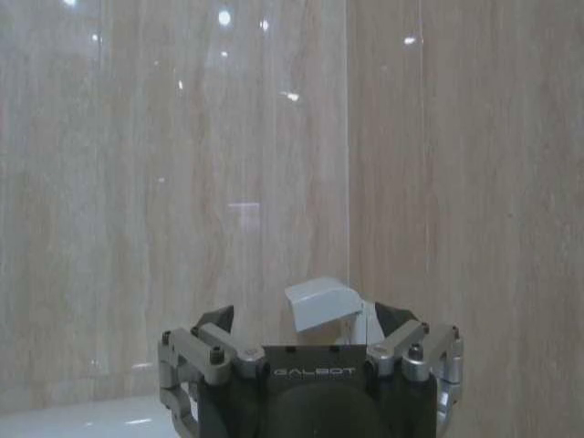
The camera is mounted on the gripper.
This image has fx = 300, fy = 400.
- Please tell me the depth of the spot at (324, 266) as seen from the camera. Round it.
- 23 in
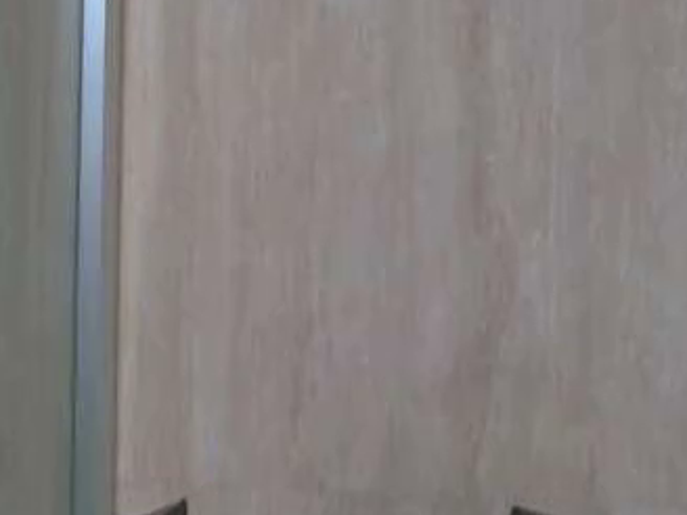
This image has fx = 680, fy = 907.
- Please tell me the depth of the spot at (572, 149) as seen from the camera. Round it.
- 26 in
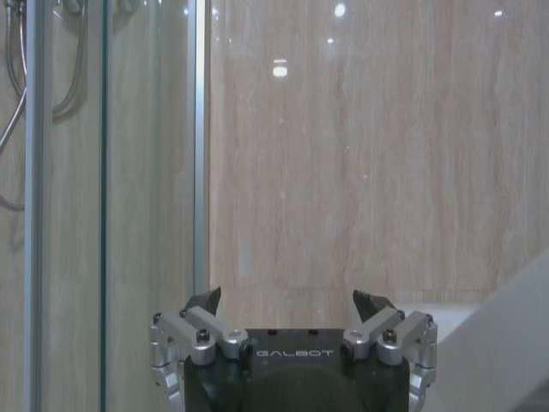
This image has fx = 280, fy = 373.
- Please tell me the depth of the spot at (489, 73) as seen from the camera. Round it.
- 28 in
